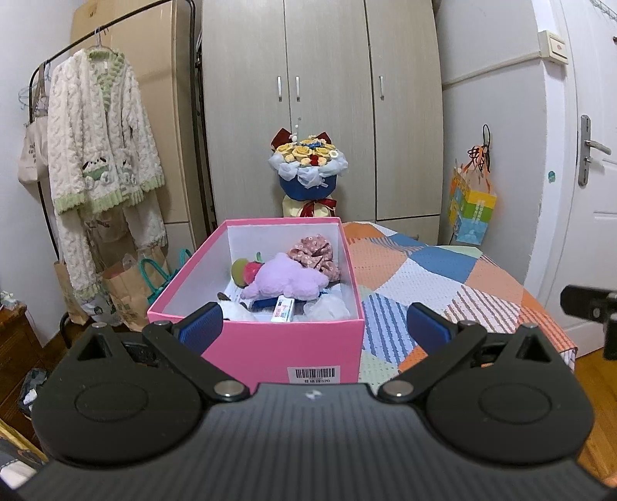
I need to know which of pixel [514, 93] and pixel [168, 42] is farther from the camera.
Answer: Pixel [168, 42].
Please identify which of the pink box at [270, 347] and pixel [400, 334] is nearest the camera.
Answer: The pink box at [270, 347].
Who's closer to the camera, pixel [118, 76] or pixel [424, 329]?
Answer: Pixel [424, 329].
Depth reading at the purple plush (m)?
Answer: 0.392 m.
